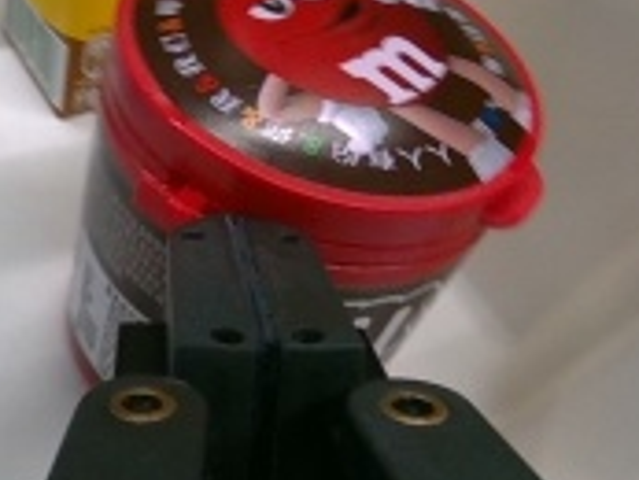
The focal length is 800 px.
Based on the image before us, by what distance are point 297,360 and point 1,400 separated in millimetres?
92

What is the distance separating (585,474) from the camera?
14.4cm

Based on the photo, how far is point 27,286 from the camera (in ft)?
0.534

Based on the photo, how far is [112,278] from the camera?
115 mm

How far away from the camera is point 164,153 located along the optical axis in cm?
9.7

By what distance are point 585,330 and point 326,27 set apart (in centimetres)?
8.6

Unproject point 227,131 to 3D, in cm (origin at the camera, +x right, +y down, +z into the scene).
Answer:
(-1.1, -1.3, 9.5)

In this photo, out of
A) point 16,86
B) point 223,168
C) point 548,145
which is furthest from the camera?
point 16,86

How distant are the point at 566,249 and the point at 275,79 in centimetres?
9.3

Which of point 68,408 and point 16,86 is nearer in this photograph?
point 68,408

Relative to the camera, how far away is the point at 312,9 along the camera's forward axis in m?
0.111

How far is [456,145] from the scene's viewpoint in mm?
100

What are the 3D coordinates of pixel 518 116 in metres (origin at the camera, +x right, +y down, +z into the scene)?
(0.024, -0.015, 0.107)

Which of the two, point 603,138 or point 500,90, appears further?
point 603,138

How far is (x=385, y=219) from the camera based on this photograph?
0.094 metres

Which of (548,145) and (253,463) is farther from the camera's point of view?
(548,145)

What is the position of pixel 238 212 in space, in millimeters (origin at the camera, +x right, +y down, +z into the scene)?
(-10, -3, 97)

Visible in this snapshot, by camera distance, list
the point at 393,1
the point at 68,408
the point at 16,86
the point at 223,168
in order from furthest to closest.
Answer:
the point at 16,86 → the point at 68,408 → the point at 393,1 → the point at 223,168

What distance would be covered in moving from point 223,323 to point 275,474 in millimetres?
16

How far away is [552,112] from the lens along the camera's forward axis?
0.171m

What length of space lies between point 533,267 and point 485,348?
0.022m

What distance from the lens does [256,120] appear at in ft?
0.316
